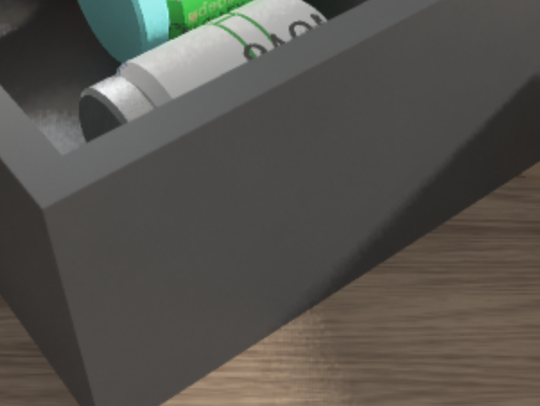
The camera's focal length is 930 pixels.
[request] What is the distance between the camera and the spot at pixel (539, 130), in cm?
[reply] The camera is 38.6 centimeters from the spot at pixel (539, 130).
[request] From the camera's point of view, is the spot at pixel (522, 162) or the spot at pixel (264, 326) farther away?
[reply] The spot at pixel (522, 162) lies farther out.
[request] the depth at the spot at pixel (528, 52), in cm?
[reply] Somewhere near 33.9 centimeters.
[request] Could you estimate how far the spot at pixel (300, 4) is from the camera, in cm?
[reply] It's roughly 36.8 centimeters from the lens.
[request] How much distance separates the camera from the spot at pixel (305, 273), in cm?
[reply] Roughly 33.4 centimeters.
[request] distance the spot at pixel (481, 88) and the spot at pixel (300, 4)
Give it in cm.
[reply] ~8.1 centimeters
